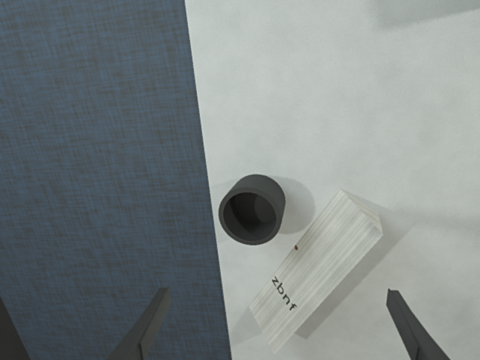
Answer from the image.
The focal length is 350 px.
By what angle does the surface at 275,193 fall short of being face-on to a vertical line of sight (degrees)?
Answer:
88
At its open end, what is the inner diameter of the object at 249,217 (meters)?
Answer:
0.042
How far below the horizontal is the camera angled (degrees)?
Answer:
65
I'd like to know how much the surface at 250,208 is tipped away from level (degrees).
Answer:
0
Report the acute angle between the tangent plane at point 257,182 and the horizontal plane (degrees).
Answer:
88
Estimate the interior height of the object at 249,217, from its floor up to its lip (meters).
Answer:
0.030
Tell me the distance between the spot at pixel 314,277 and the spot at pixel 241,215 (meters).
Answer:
0.081
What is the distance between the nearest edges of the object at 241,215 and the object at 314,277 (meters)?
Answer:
0.026
